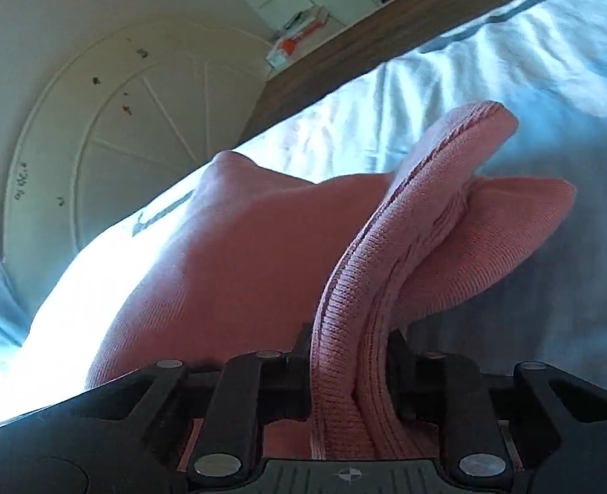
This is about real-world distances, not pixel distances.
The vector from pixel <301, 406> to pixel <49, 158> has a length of 142.4 centimetres.
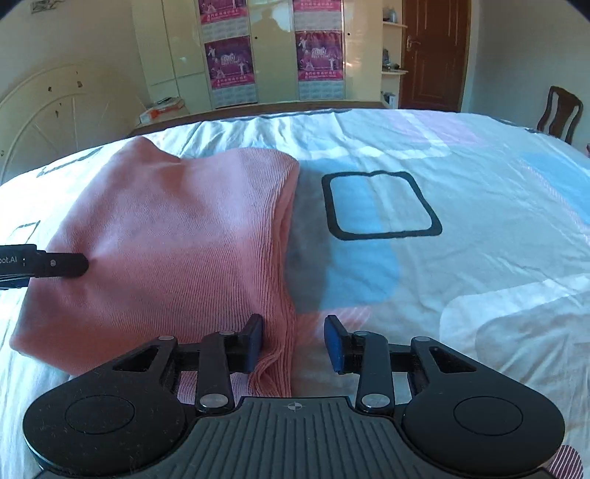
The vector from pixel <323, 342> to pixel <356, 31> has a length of 250.5 centimetres.
